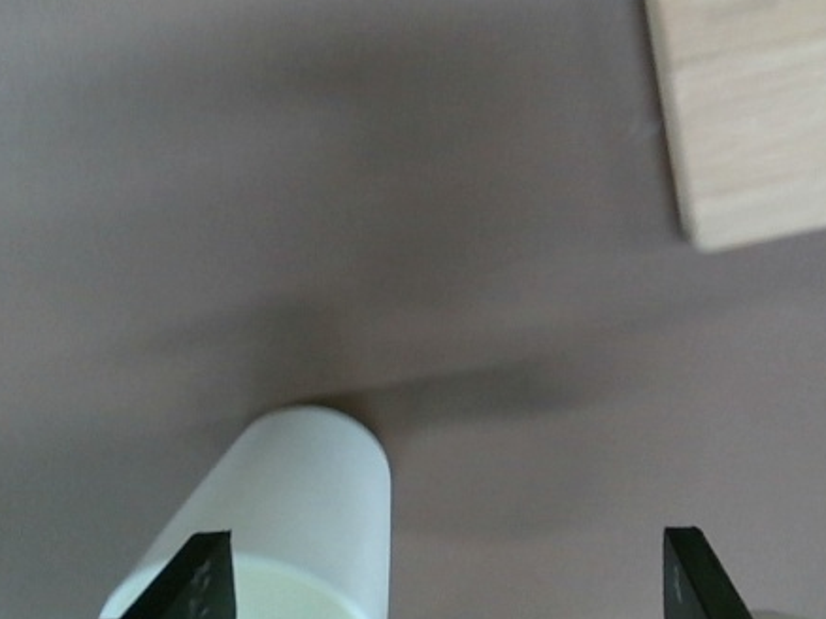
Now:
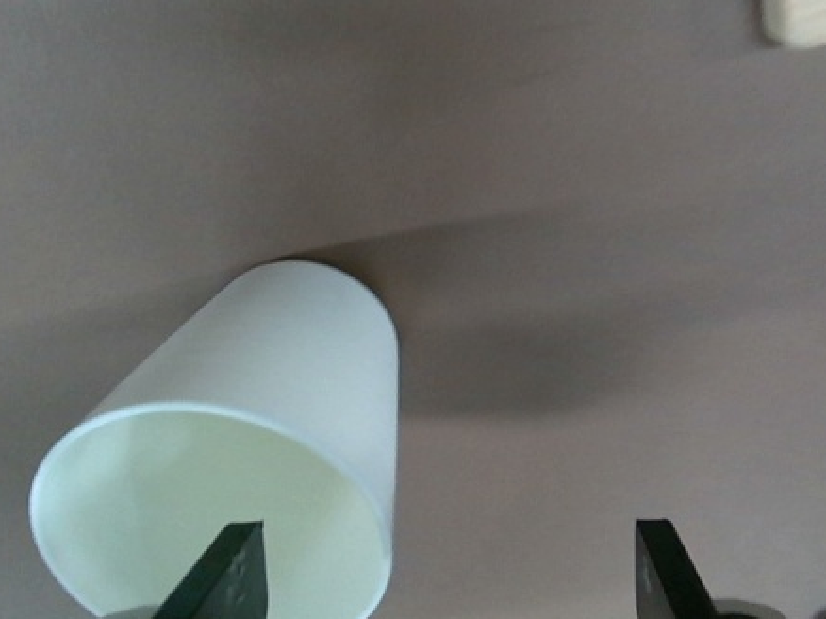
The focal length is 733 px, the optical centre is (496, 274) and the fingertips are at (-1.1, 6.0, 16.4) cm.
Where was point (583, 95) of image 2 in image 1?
[542, 276]
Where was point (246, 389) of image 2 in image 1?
[269, 535]
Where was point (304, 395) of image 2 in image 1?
[315, 537]
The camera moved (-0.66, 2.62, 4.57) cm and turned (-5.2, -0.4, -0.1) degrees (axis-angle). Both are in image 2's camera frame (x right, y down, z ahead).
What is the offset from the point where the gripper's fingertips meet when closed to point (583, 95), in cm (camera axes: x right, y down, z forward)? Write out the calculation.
Match in image 1: (542, 276)
Lens distortion: small
Corrected for the turn = (542, 276) rotated by (5.2, 0.4, 0.1) degrees = (547, 209)
Disparity in y = 209 − 95 = 114 px
Pixels from centre = 209 − 274 = -65 px
Depth = (focal length × move down − pixels from centre × move ahead) ÷ disparity = (733 × 2.62 − (-65) × 4.57) ÷ 114 = (1920.46 − (-297.05)) ÷ 114 = 2217.51 ÷ 114 = 19.5 cm
Right of the camera = (x − centre x) × depth ÷ focal length = (583 − 496) × 19.5 ÷ 733 = 2.3 cm
Down from the camera = (y − centre y) × depth ÷ focal length = (95 − 274) × 19.5 ÷ 733 = -4.8 cm
From the fingertips = (right, down, depth) − fingertips = (2.3, -4.8, 19.5) − (-1.1, 6.0, 16.4) = (3.4, -10.8, 3.1) cm
Between the fingers? no
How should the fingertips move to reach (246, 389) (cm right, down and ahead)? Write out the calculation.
Match in image 1: (269, 535)
Lens distortion: small
Corrected for the turn = (269, 535) rotated by (5.2, 0.4, 0.1) degrees = (280, 461)
Disparity in y = 461 − 389 = 72 px
Pixels from centre = 461 − 274 = 187 px
Depth = (focal length × move down − pixels from centre × move ahead) ÷ disparity = (733 × 2.62 − 187 × 4.57) ÷ 72 = (1920.46 − 854.59) ÷ 72 = 1065.87 ÷ 72 = 14.8 cm
Right of the camera = (x − centre x) × depth ÷ focal length = (246 − 496) × 14.8 ÷ 733 = -5.0 cm
Down from the camera = (y − centre y) × depth ÷ focal length = (389 − 274) × 14.8 ÷ 733 = 2.3 cm
From the fingertips = (right, down, depth) − fingertips = (-5.0, 2.3, 14.8) − (-1.1, 6.0, 16.4) = (-3.9, -3.7, -1.6) cm
Between the fingers? no
